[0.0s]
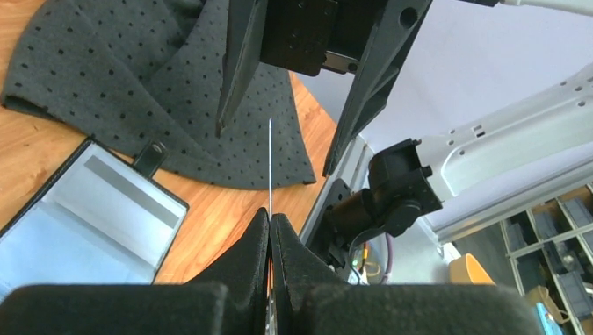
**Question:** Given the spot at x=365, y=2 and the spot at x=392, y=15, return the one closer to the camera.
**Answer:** The spot at x=392, y=15

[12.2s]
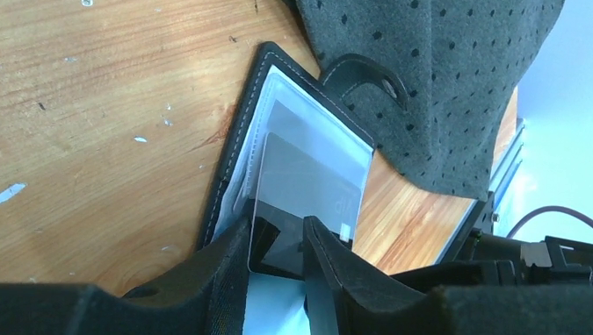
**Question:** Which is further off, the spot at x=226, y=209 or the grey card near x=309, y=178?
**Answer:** The grey card near x=309, y=178

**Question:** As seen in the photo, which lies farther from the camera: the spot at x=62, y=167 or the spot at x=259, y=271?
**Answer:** The spot at x=259, y=271

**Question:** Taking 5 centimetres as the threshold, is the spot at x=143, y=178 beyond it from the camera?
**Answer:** Yes

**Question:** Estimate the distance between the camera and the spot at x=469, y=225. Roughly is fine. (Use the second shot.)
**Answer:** 41 centimetres

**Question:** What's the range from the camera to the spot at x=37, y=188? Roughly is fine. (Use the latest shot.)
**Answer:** 9 centimetres

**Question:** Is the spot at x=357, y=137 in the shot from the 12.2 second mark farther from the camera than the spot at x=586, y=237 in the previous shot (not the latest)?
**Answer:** No

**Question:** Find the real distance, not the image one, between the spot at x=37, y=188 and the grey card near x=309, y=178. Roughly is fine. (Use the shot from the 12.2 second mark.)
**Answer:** 11 centimetres

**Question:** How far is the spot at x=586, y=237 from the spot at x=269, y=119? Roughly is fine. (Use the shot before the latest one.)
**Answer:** 505 centimetres

